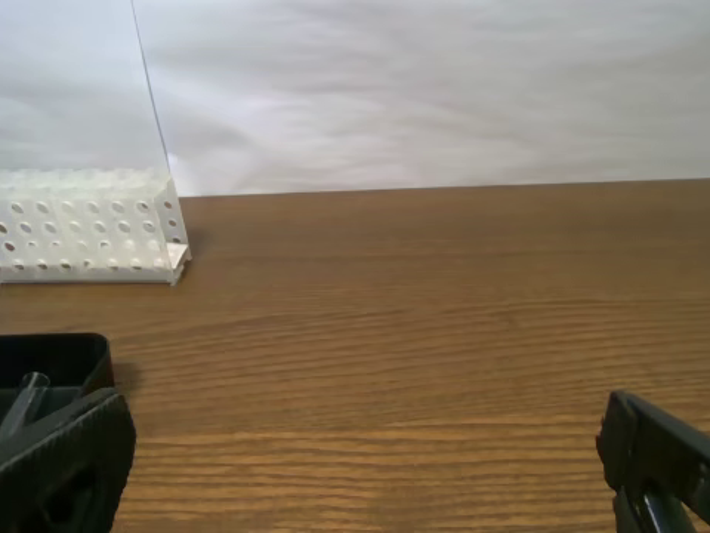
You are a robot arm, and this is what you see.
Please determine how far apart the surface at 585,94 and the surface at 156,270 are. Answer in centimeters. approx 51.9cm
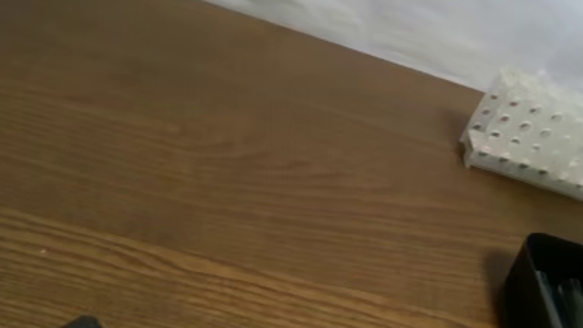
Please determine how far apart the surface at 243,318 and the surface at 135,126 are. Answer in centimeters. approx 18.4cm
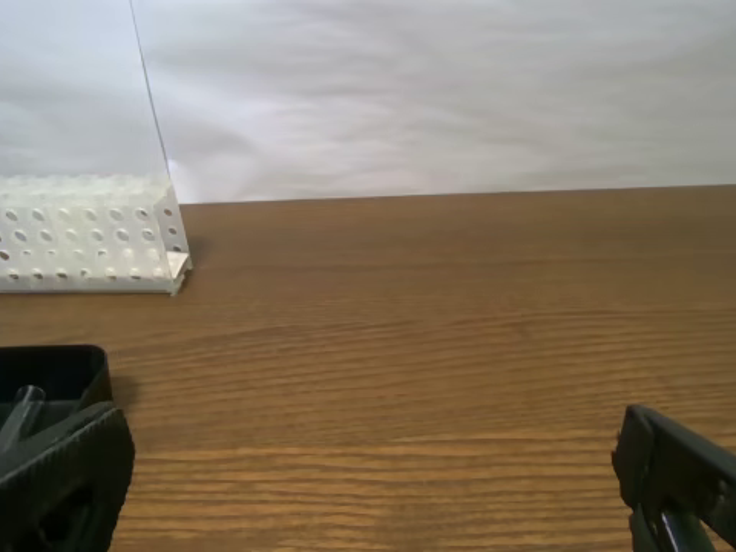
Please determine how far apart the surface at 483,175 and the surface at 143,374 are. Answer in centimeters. approx 44.6cm
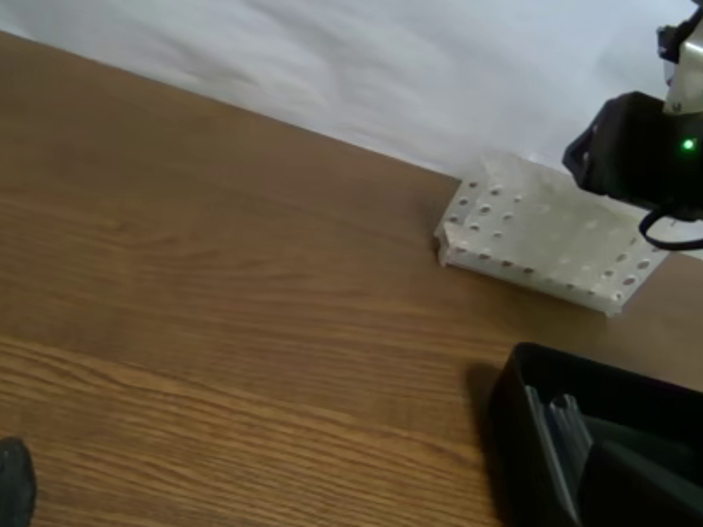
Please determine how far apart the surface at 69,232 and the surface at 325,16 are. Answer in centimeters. approx 33.9cm
